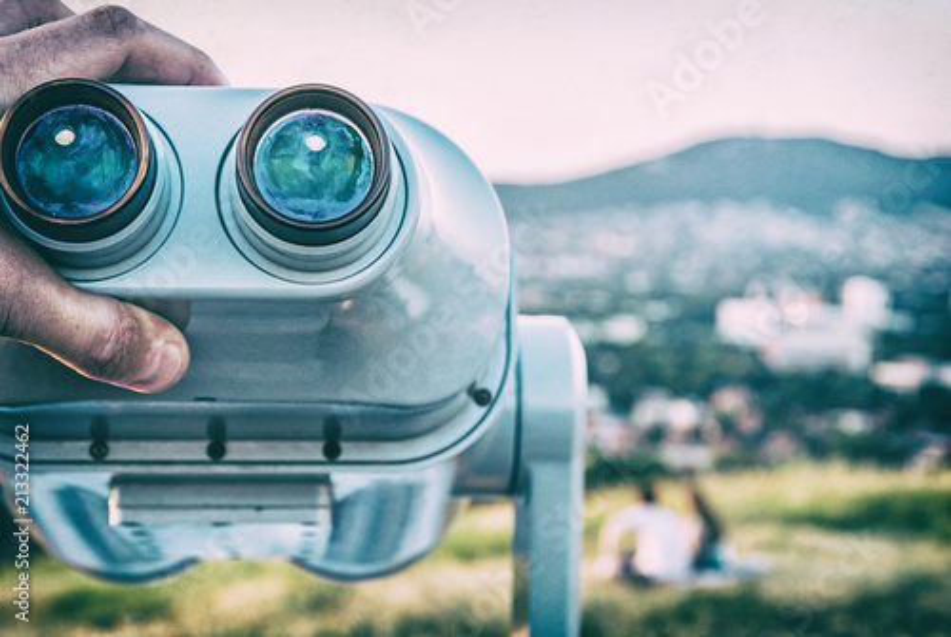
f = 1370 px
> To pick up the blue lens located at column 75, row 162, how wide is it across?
0.03 m.
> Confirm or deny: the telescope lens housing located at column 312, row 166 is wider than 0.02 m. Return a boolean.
True
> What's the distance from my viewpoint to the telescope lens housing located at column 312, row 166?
0.37 m.
